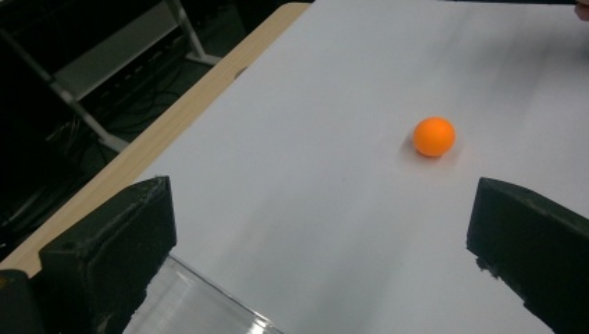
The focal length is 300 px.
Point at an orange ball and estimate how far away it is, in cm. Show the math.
Pixel: (434, 135)
Edges: (413, 137), (454, 137)
Span in the image = 454 − 413 = 41 px
True span ≈ 3.9 cm
Distance = focal length × true span / span in the image = 300 × 3.9 / 41 = 28.5 cm
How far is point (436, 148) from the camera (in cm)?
29.8
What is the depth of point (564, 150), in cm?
29.5
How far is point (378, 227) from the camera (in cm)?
28.7
